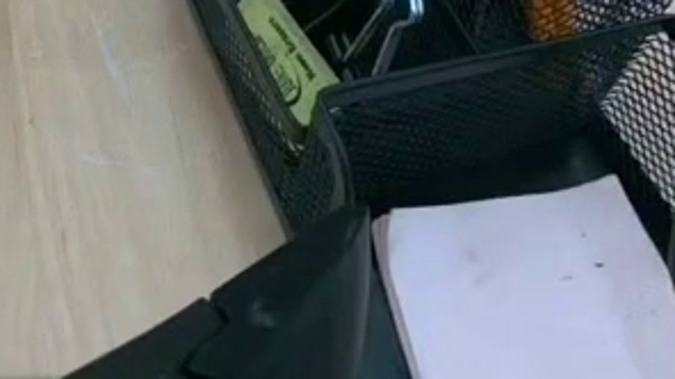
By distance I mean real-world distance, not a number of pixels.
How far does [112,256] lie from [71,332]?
19 mm

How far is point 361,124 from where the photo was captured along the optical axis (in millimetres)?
158

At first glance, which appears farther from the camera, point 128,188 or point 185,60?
point 185,60

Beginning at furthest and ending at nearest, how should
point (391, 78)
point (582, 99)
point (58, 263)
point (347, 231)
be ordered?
point (582, 99) → point (58, 263) → point (391, 78) → point (347, 231)

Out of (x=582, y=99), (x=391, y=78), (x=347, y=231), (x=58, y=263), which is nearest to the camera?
(x=347, y=231)

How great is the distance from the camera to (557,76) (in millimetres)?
179

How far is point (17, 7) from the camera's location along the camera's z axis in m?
0.21

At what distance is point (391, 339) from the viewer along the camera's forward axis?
0.578 feet

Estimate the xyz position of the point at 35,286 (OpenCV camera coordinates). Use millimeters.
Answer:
(-64, 20, 174)

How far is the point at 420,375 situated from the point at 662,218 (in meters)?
0.09

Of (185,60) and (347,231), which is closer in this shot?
(347,231)

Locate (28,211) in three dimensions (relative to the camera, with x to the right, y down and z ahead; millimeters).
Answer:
(-70, 4, 182)

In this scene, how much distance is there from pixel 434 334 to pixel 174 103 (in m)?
0.09

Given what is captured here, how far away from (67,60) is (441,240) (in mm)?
110

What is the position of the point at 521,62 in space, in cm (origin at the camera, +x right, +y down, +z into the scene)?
(4.3, -2.9, 16.5)

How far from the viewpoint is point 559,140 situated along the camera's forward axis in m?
0.21

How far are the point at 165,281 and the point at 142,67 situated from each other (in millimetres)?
63

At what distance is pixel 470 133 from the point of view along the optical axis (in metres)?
0.18

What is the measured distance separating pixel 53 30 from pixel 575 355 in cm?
16.1

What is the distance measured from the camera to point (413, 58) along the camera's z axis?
17.7cm

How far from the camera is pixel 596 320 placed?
18.3 cm

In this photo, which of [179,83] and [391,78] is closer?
[391,78]

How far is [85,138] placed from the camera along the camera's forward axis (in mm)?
194
